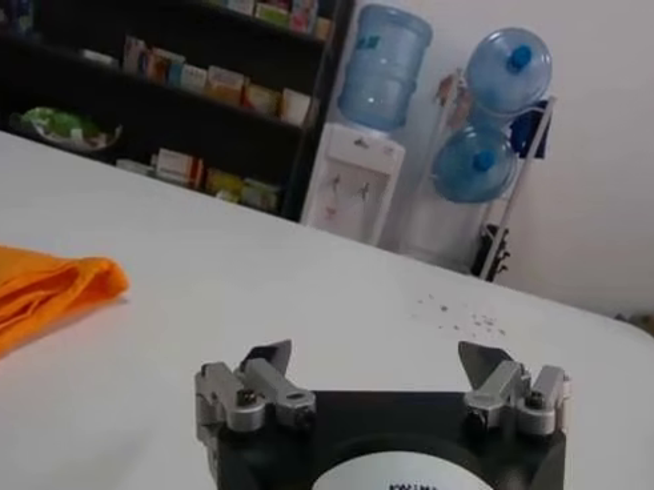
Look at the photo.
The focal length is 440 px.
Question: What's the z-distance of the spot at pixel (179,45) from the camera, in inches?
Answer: About 73.0in.

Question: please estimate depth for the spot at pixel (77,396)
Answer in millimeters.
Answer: Depth: 257mm.

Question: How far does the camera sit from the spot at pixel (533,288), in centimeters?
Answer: The depth is 200.1cm.

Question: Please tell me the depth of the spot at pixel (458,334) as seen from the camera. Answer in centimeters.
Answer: The spot at pixel (458,334) sits about 45.6cm away.

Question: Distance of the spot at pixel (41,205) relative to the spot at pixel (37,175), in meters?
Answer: Estimated: 0.109m.

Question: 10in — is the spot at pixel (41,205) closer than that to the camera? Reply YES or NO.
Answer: NO

